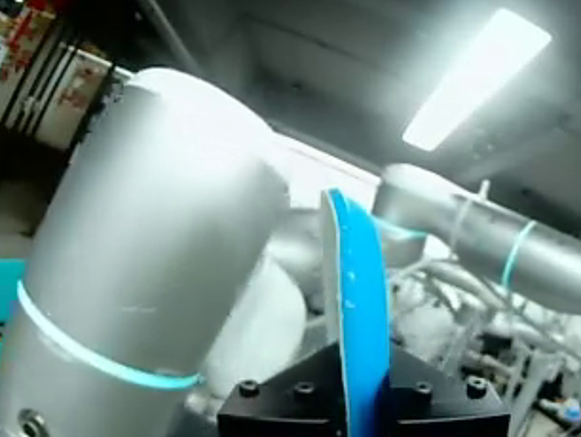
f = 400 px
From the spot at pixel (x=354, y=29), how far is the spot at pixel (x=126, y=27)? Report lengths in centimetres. It's about 281.8 cm.
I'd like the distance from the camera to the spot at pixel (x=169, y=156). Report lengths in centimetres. 13.9 cm.
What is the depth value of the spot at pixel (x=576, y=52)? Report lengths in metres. It's roughly 1.966 m from the lens.
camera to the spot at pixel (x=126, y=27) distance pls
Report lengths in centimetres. That's 414.2 cm.
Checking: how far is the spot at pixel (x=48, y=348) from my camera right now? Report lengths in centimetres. Estimated at 12.9 cm.
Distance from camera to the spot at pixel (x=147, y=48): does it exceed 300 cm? Yes.
